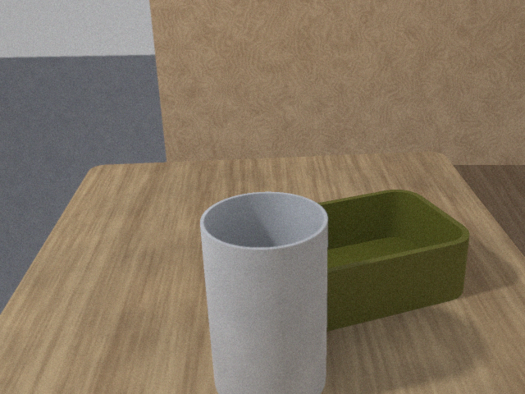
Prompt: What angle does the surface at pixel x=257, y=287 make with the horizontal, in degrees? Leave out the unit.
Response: 90

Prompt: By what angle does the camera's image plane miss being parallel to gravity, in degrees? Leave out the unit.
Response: 25

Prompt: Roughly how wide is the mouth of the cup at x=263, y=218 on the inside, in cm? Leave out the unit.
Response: 5.6

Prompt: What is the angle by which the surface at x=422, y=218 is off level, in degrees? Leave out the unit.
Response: 90

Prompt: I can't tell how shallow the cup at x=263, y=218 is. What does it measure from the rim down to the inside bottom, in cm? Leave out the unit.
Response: 8.7

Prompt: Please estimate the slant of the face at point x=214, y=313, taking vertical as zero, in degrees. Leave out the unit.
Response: 1

